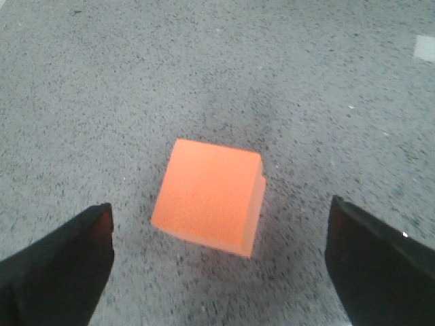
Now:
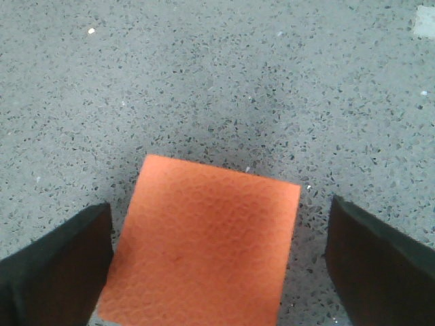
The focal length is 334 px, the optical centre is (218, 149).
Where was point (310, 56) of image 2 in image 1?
[280, 82]
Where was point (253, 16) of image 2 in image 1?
[243, 56]
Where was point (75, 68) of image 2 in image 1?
[123, 91]
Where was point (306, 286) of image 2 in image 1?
[272, 225]
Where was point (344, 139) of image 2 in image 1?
[300, 136]
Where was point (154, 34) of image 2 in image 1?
[177, 68]
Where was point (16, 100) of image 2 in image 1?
[84, 112]
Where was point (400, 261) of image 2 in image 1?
on the gripper
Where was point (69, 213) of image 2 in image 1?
[122, 185]
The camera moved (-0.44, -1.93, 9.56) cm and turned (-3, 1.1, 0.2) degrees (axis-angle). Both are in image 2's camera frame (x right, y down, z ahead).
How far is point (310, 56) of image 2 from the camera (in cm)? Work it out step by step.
In image 1: (280, 82)
Lens distortion: small
Corrected for the turn = (280, 82) rotated by (3, -1.1, -0.2) degrees = (274, 64)
Disparity in x = 274 − 310 = -36 px
Pixels from centre = 274 − 218 = 56 px
Depth = (focal length × move right − pixels from centre × move ahead) ÷ disparity = (334 × (-0.44) − 56 × 9.56) ÷ (-36) = (-146.96 − 535.36) ÷ (-36) = -682.32 ÷ (-36) = 19.0 cm
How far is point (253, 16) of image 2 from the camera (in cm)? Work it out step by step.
In image 1: (243, 56)
Lens distortion: small
Corrected for the turn = (243, 56) rotated by (3, -1.1, -0.2) degrees = (237, 37)
Disparity in y = 37 − 16 = 21 px
Pixels from centre = 37 − 149 = -112 px
Depth = (focal length × move down − pixels from centre × move ahead) ÷ disparity = (334 × (-1.93) − (-112) × 9.56) ÷ 21 = (-644.62 − (-1070.72)) ÷ 21 = 426.1 ÷ 21 = 20.3 cm
